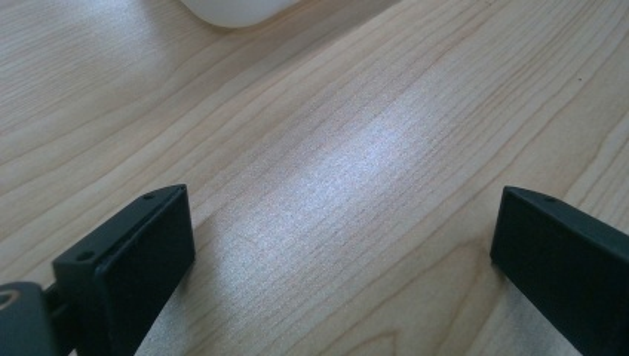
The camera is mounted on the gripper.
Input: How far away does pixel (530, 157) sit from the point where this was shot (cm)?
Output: It's 11.3 cm away.
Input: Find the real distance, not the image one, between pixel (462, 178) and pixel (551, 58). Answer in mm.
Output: It comes to 75 mm.
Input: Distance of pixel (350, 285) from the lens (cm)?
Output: Roughly 9.4 cm.
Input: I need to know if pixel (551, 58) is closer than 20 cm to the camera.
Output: Yes
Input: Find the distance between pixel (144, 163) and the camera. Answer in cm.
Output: Its depth is about 11.2 cm.
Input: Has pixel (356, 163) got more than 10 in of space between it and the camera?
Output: No
